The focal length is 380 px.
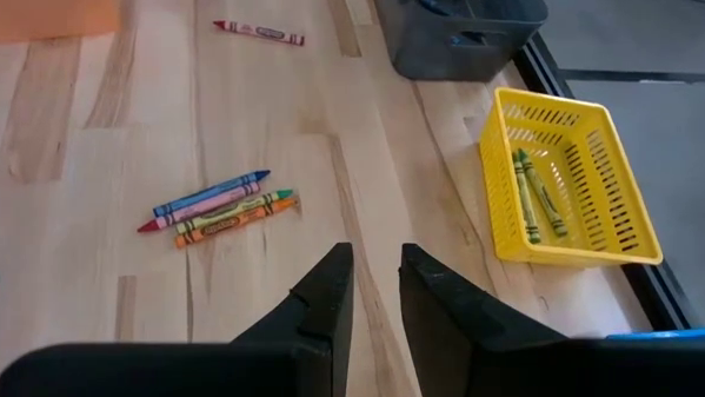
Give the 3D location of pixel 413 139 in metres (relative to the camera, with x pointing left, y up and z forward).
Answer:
(-0.058, 0.055, 0.363)

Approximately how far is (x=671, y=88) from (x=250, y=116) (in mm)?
2387

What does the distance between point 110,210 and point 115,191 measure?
1.6cm

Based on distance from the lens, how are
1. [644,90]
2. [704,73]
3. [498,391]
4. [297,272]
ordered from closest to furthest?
1. [498,391]
2. [297,272]
3. [644,90]
4. [704,73]

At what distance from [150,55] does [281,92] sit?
0.126 m

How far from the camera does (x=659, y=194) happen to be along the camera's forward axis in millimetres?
1566

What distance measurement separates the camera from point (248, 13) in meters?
0.402

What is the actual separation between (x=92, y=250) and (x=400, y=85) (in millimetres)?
306

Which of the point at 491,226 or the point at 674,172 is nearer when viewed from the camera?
the point at 491,226

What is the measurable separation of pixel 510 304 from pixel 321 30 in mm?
326

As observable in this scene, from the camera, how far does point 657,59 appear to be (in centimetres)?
202.7

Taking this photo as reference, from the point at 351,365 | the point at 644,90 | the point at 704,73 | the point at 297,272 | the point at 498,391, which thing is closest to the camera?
the point at 498,391

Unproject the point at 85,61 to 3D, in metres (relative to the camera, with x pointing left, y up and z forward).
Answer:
(0.237, 0.121, 0.333)

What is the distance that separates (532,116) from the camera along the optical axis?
356mm

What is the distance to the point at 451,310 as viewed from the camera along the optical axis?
0.070 m

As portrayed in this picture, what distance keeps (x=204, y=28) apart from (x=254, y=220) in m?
0.218

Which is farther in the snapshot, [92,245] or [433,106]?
[433,106]

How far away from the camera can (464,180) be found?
0.351 m

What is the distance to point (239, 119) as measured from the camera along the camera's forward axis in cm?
33.5

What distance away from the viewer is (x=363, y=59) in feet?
1.317

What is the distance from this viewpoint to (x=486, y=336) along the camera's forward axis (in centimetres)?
6.1

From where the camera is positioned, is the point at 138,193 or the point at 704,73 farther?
the point at 704,73

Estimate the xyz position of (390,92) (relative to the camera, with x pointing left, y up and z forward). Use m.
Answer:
(-0.038, 0.106, 0.386)
